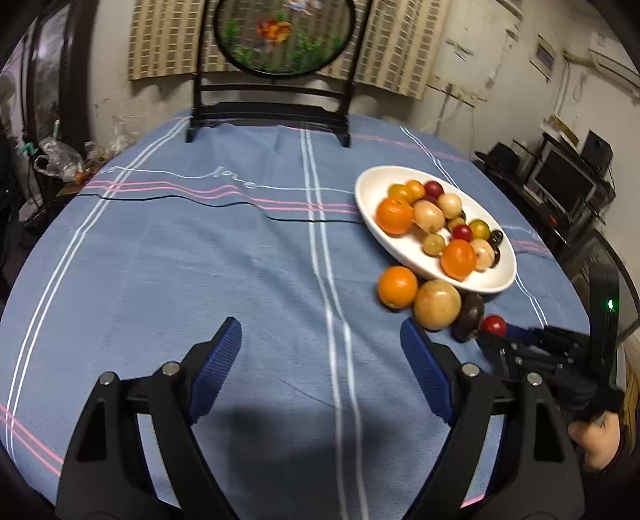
* **point (259, 253) depth (from camera):** 229 mm
* **the blue striped tablecloth at (200, 260) depth (from camera):** 216 mm
* **point (174, 226) depth (from camera):** 236 mm
* **point (114, 227) depth (from camera):** 216 mm
* **point (409, 60) depth (from camera):** 792 mm
* **point (145, 99) depth (from camera):** 841 mm
* **point (377, 423) camera depth:** 143 mm
* **point (114, 227)–the blue striped tablecloth at (200, 260) distance:** 137 mm
